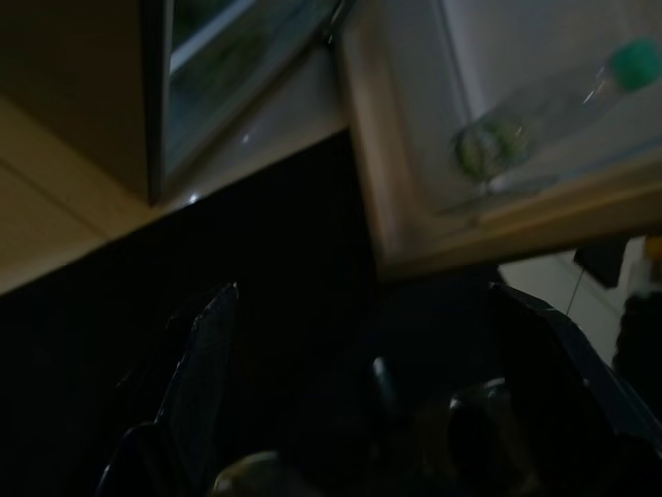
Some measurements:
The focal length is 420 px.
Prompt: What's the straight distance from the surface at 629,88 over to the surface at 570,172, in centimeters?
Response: ~10.6 centimeters

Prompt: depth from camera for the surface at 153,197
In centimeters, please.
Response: ~61.5 centimeters

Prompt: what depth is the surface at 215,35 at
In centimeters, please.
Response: ~46.3 centimeters

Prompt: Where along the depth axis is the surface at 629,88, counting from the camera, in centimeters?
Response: ~28.4 centimeters

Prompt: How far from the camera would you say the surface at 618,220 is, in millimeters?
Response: ~365 millimeters

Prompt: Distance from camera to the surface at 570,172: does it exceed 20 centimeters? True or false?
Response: True

